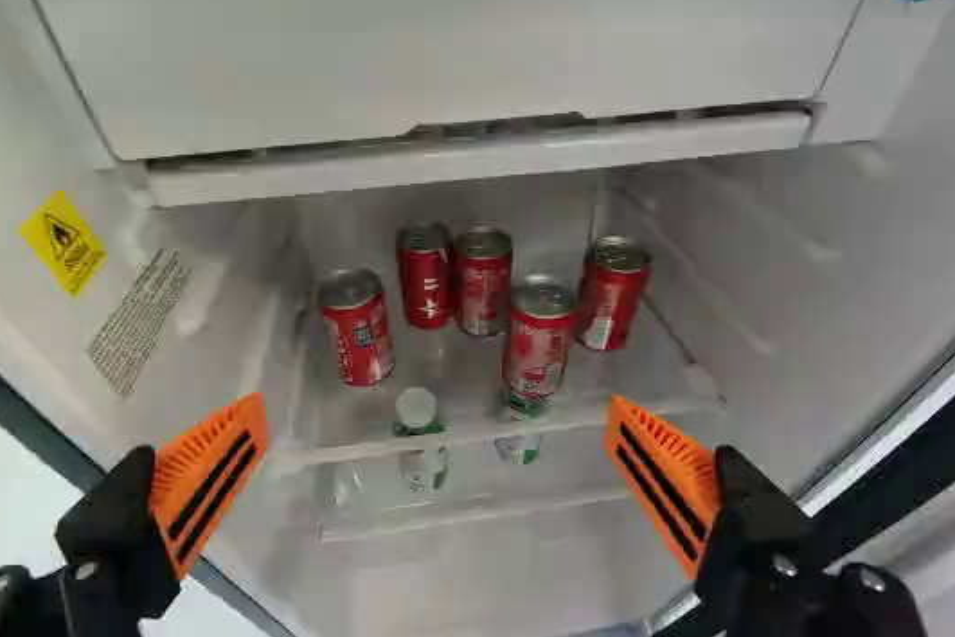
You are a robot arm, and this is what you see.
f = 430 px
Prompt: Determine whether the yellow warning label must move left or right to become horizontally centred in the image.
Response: right

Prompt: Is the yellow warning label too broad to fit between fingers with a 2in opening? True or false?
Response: false

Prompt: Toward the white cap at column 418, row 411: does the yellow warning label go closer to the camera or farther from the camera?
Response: farther

